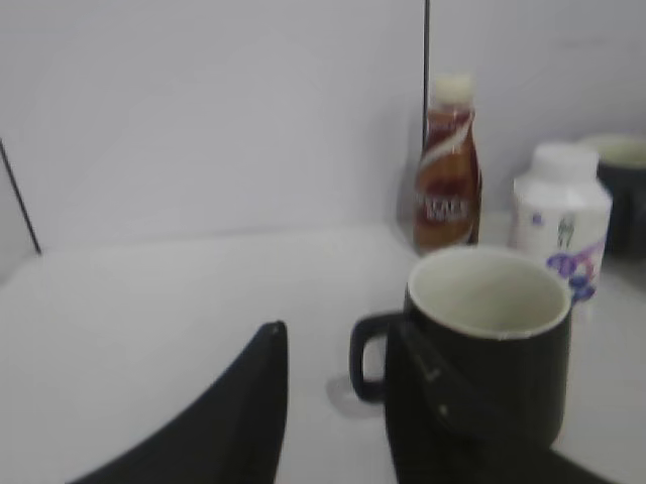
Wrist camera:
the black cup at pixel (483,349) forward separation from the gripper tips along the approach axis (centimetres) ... 9.3
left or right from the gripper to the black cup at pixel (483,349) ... right
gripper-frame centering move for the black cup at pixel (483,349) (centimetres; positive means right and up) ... [7.0, -5.8]
